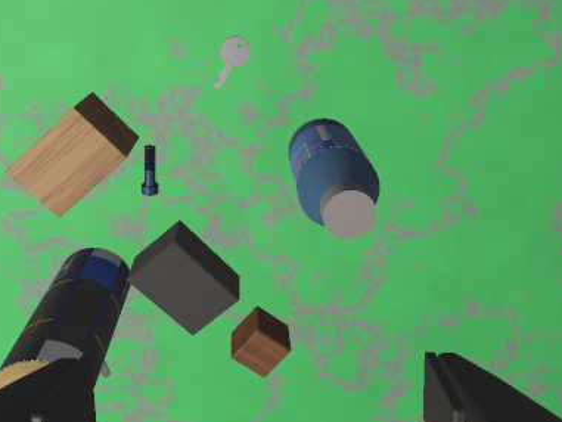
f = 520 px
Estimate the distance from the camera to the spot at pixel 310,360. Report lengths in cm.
47.3
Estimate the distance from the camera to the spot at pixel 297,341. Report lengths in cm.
46.2
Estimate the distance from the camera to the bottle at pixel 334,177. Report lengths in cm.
29.9
